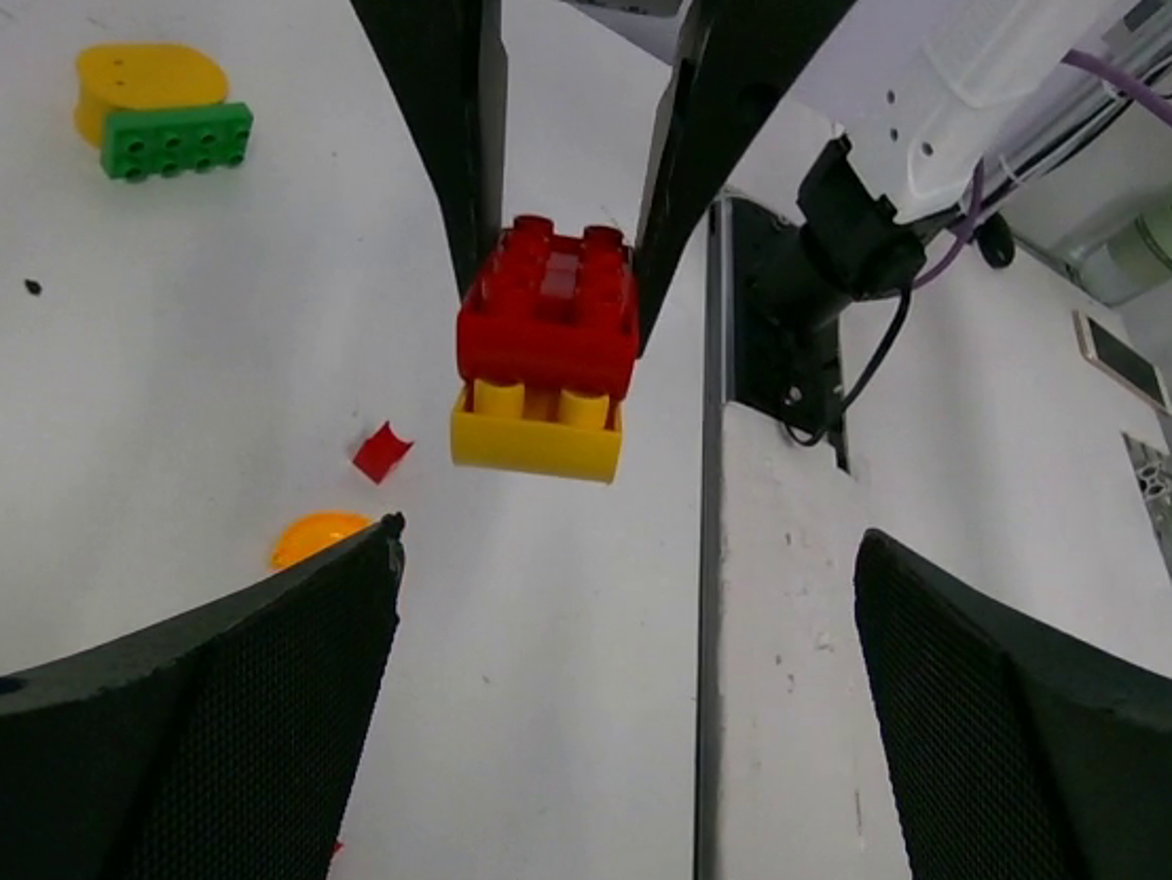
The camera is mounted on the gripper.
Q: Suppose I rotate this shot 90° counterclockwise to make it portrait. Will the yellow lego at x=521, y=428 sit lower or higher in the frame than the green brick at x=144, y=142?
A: higher
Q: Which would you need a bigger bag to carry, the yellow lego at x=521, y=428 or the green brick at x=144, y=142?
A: the green brick
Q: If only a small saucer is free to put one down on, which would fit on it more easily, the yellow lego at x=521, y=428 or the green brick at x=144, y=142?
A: the yellow lego
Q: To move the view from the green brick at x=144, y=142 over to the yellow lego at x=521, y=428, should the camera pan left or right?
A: right
